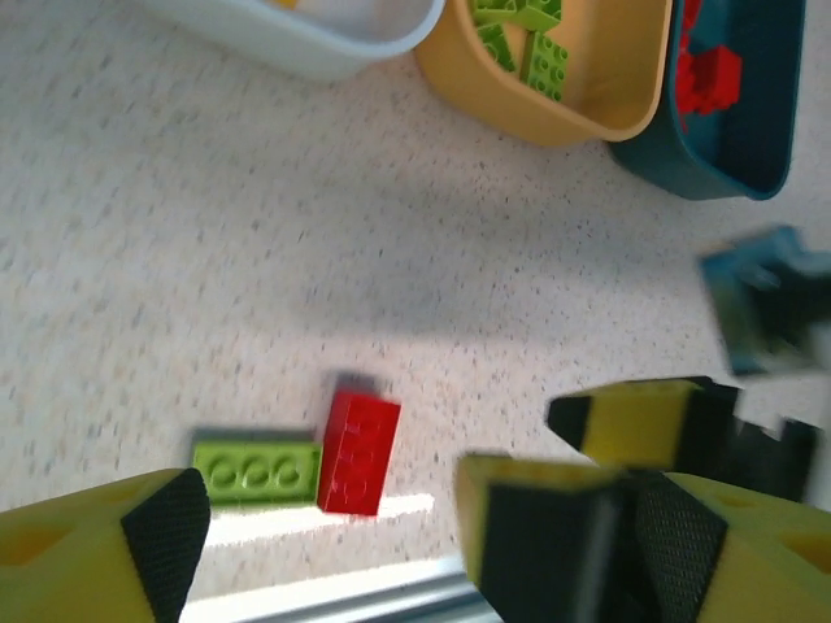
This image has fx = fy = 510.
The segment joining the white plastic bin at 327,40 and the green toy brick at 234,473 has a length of 205 mm.
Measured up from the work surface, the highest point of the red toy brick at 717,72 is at 35 mm.
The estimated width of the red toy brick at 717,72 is 39 mm.
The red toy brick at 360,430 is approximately 35 mm in width.
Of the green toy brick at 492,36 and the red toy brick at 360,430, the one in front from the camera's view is the red toy brick.
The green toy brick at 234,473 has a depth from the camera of 247 mm.
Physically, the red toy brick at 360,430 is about 62 mm in length.
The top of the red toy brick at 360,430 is 24 mm above the work surface.
